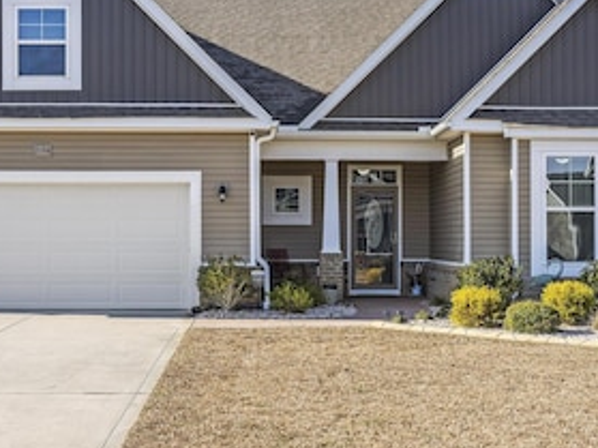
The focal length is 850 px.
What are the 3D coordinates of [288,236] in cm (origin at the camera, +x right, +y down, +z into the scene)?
(-22, 26, 1706)

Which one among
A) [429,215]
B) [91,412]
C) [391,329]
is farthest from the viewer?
[429,215]

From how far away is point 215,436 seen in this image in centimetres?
637

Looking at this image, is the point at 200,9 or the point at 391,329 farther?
the point at 200,9

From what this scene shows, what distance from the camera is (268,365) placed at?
924cm

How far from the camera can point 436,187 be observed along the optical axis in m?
16.8

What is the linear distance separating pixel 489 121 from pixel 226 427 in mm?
8997

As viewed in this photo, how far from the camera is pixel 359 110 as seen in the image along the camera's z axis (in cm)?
1612

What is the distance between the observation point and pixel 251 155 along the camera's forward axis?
14.4 m

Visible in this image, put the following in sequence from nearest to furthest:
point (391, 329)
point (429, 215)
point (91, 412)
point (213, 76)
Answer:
point (91, 412)
point (391, 329)
point (213, 76)
point (429, 215)

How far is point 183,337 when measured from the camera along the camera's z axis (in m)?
11.2

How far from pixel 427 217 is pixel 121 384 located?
397 inches

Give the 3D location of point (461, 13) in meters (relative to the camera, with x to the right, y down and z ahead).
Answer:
(3.17, -4.10, 16.67)

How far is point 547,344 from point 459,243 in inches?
157

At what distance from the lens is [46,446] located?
622cm

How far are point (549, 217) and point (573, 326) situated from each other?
2438mm

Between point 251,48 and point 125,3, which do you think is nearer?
point 125,3

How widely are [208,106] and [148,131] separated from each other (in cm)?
110

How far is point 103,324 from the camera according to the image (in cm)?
1242

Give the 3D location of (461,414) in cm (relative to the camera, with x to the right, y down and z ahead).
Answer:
(136, 160, 714)

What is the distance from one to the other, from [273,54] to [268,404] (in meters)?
11.5

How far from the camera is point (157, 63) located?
1445 cm

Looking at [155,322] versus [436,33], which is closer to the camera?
[155,322]
